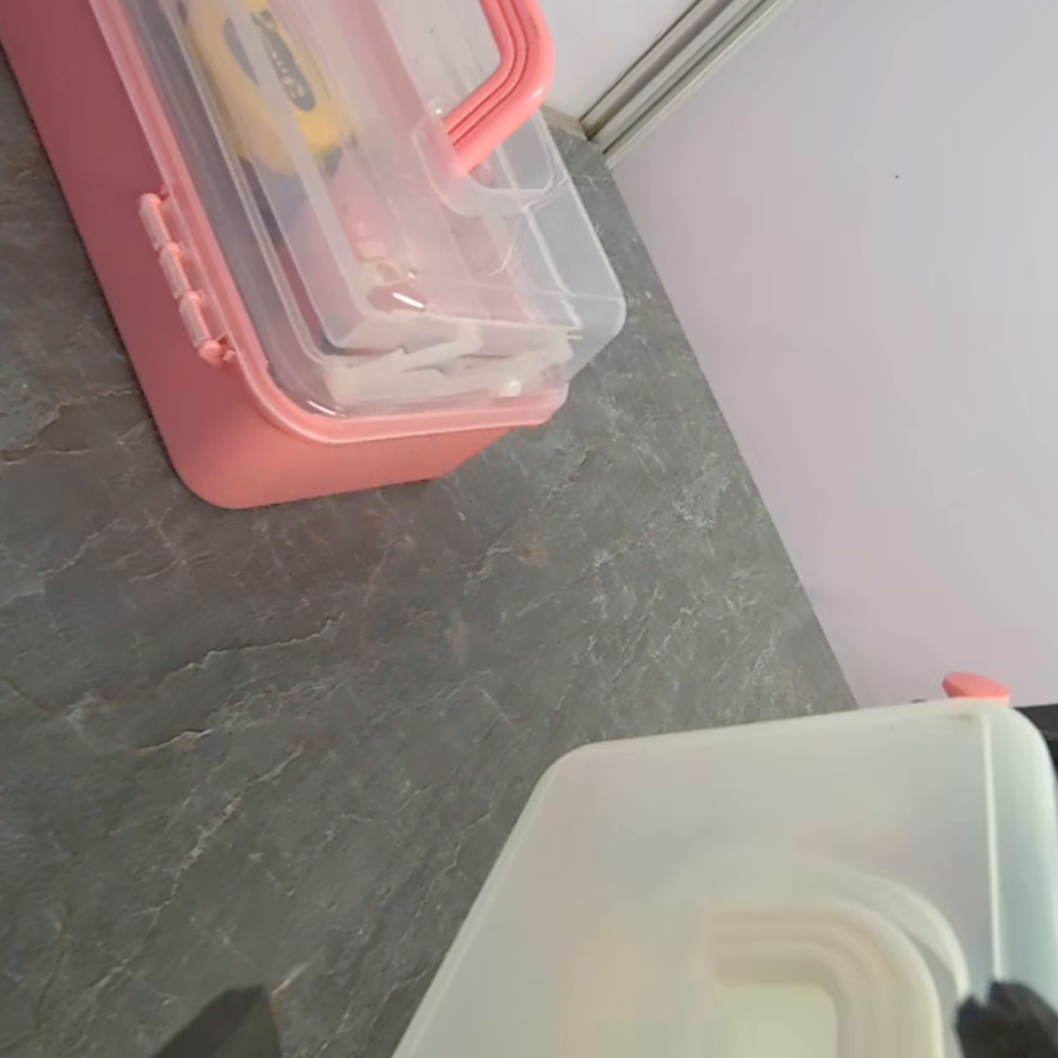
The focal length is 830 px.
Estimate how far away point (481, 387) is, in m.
0.317
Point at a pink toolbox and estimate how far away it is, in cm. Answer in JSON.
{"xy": [264, 11], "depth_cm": 26.1}
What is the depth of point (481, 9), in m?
0.302
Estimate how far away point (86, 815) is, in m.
0.240
